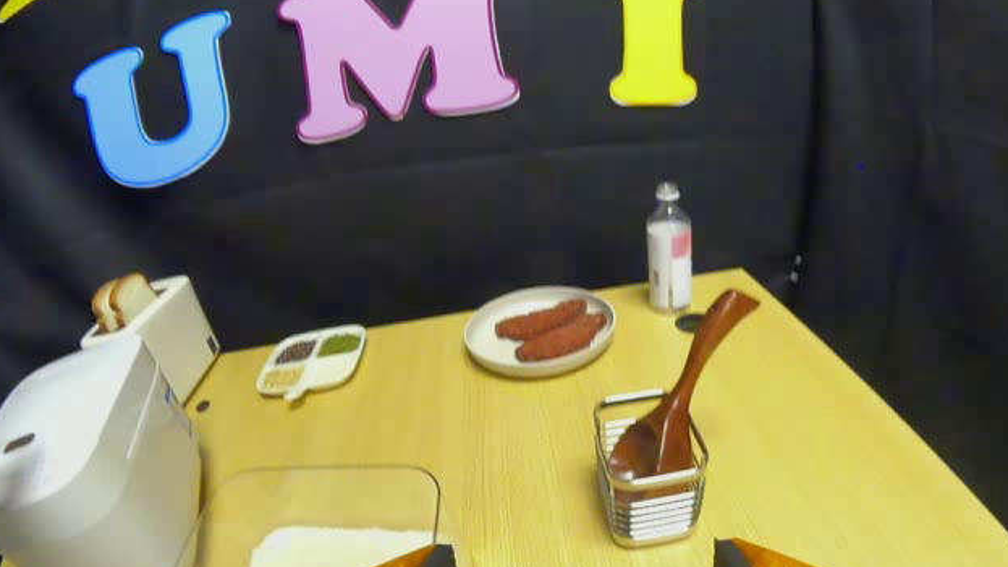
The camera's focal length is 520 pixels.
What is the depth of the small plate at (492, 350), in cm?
72.9
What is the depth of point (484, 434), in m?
0.542
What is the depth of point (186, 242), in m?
0.685
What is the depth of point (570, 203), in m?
0.870
